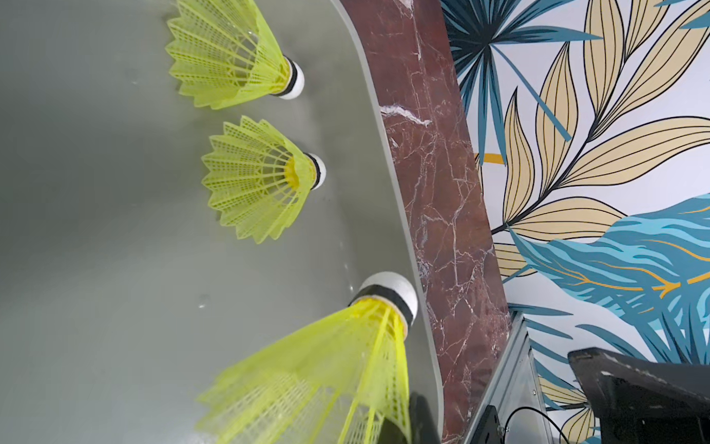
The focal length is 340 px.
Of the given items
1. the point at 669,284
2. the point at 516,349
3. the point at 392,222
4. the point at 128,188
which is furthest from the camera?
the point at 516,349

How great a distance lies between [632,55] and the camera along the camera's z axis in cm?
41.9

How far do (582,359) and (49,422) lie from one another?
0.745 feet

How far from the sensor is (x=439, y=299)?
1.356 ft

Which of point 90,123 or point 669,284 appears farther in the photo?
point 669,284

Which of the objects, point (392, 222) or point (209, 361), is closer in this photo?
point (209, 361)

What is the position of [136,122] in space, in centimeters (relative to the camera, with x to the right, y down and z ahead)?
(-11.1, -4.9, 19.7)

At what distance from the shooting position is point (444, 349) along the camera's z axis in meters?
0.407

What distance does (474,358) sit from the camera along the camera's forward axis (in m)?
0.462

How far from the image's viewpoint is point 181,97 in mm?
215

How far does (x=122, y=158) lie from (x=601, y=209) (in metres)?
0.589

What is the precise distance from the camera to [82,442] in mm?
170

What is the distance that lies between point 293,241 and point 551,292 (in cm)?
52.8

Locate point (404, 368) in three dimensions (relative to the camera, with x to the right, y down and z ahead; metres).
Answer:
(0.015, 0.040, 0.100)

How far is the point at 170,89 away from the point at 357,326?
0.173 m

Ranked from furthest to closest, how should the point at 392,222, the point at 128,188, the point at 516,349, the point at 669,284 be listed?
the point at 516,349, the point at 669,284, the point at 392,222, the point at 128,188

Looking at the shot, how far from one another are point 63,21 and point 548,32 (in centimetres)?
55.1

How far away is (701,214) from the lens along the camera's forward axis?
1.358ft

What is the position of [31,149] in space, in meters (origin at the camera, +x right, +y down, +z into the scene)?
(-0.135, -0.029, 0.168)

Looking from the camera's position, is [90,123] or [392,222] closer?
[90,123]

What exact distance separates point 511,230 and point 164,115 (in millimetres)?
561

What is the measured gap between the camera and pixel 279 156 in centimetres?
24.7

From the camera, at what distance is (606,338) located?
0.545 m
